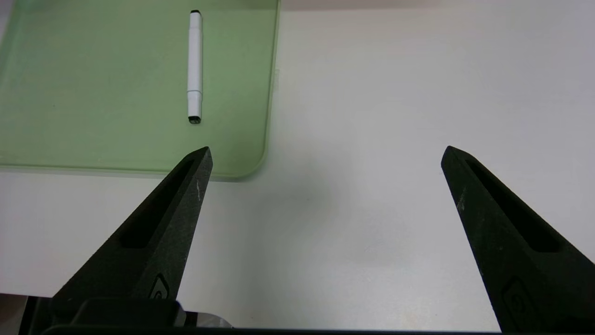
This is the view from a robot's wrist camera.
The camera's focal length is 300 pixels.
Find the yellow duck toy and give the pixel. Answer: I can't find the yellow duck toy in this picture.
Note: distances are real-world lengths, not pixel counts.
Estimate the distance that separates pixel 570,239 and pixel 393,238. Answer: It's about 0.172 m.
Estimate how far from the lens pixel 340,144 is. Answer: The camera is 0.342 m from pixel 340,144.
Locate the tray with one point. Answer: 261,157
